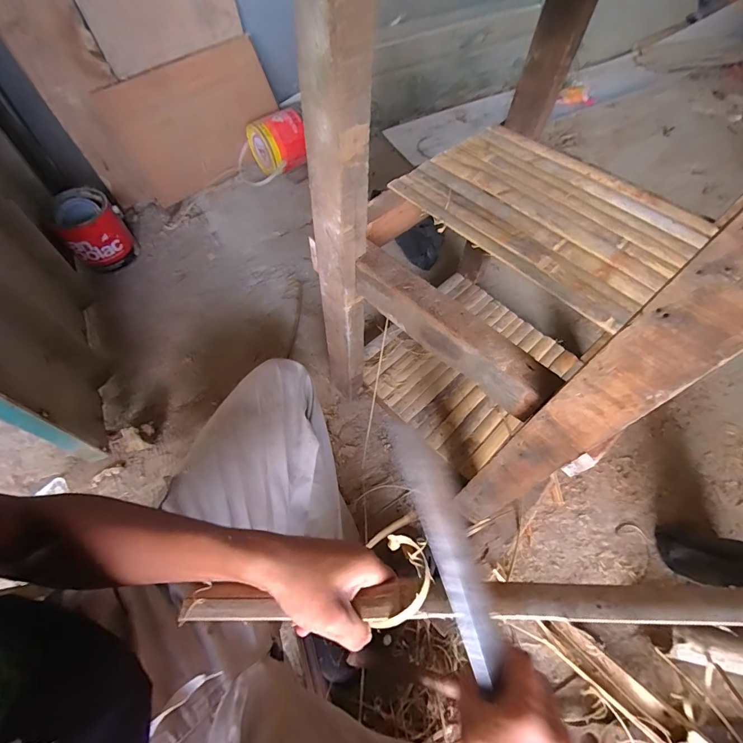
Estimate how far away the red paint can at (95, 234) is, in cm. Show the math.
Edges: (62, 192), (126, 265)
Actual span ≈ 26.0 cm
Span in pixels = √((126 − 62)² + (265 − 192)²) = 97 px
Focal length ≈ 390 px
Depth = focal length × actual span / span in pixels = 390 × 26.0 / 97 = 104.5 cm
